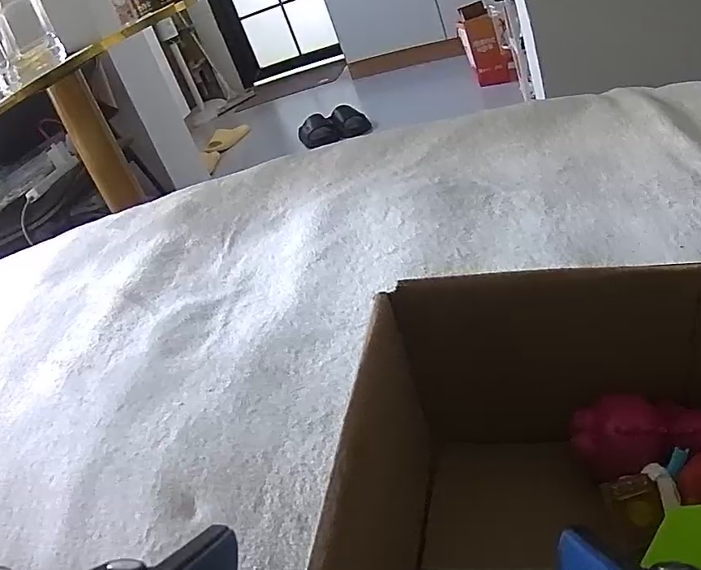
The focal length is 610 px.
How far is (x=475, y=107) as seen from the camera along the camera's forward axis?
1913 millimetres

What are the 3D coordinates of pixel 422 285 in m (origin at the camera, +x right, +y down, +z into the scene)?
(0.026, 0.000, 0.218)

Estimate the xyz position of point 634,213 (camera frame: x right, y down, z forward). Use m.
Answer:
(0.203, -0.058, 0.403)

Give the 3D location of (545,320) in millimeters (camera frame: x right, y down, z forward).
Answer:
(71, 12, 212)

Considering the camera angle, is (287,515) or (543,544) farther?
(287,515)

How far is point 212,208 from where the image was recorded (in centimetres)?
67.2

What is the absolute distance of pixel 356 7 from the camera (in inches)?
97.65

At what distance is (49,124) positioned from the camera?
1441mm

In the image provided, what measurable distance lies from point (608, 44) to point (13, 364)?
1410mm

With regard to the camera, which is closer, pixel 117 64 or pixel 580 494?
pixel 580 494

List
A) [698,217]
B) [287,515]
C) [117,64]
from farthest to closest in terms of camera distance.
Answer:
1. [117,64]
2. [698,217]
3. [287,515]

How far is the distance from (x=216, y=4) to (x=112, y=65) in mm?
1692

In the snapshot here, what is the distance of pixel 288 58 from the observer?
3110 millimetres

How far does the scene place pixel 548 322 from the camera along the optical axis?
0.21 metres

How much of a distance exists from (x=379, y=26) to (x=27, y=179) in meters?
1.70

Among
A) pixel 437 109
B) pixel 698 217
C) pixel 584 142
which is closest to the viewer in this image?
pixel 698 217

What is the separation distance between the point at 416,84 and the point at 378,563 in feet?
7.63

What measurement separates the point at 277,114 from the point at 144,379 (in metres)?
2.35

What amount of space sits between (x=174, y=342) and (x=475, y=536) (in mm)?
308

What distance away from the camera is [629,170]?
454mm

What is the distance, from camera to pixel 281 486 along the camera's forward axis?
0.29 meters

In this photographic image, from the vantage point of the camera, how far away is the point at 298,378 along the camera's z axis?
1.182 ft

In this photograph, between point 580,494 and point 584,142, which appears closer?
point 580,494
